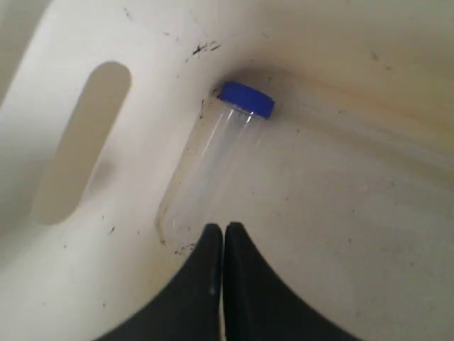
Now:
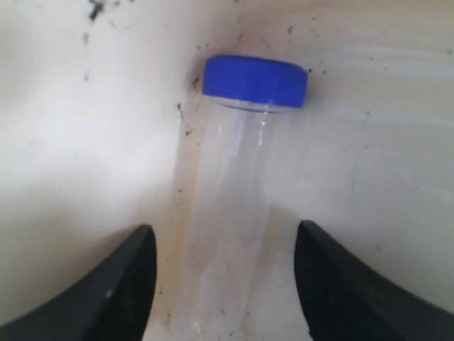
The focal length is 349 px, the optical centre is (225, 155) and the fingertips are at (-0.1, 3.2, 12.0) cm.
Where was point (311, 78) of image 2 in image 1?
[277, 104]
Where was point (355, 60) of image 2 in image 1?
[298, 103]
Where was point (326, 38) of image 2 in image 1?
[288, 86]
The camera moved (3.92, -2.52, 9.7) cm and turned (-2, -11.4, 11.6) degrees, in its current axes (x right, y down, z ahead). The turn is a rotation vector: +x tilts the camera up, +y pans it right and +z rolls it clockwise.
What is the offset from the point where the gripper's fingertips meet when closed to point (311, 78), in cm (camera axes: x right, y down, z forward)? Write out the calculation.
Same point in image 1: (277, 104)
Lens distortion: small
With the camera's turn undone = (277, 104) rotated by (2, 11.4, -11.6) degrees = (338, 72)
Shift in x = 338 − 311 = 27 px
Pixels from centre = 338 − 225 = 113 px
Depth = (focal length × move right − pixels from centre × move ahead) ÷ shift = (349 × 3.92 − 113 × 9.7) ÷ 27 = (1368.08 − 1096.1) ÷ 27 = 271.98 ÷ 27 = 10.1 cm
Right of the camera = (x − centre x) × depth ÷ focal length = (311 − 225) × 10.1 ÷ 349 = 2.5 cm
Down from the camera = (y − centre y) × depth ÷ focal length = (78 − 155) × 10.1 ÷ 349 = -2.2 cm
Offset = (right, down, depth) − fingertips = (2.5, -2.2, 10.1) − (-0.1, 3.2, 12.0) = (2.6, -5.4, -1.9) cm
Between the fingers? no
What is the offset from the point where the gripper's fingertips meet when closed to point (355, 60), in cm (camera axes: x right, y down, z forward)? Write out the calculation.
Same point in image 1: (298, 103)
Lens distortion: small
With the camera's turn undone = (298, 103) rotated by (2, 11.4, -11.6) degrees = (360, 65)
Shift in x = 360 − 355 = 5 px, too small to triangulate
Depth by eye ≈ 10.0 cm
Right of the camera = (x − centre x) × depth ÷ focal length = (355 − 225) × 10.0 ÷ 349 = 3.7 cm
Down from the camera = (y − centre y) × depth ÷ focal length = (60 − 155) × 10.0 ÷ 349 = -2.7 cm
Offset = (right, down, depth) − fingertips = (3.7, -2.7, 10.0) − (-0.1, 3.2, 12.0) = (3.8, -5.9, -2.0) cm
Between the fingers? no
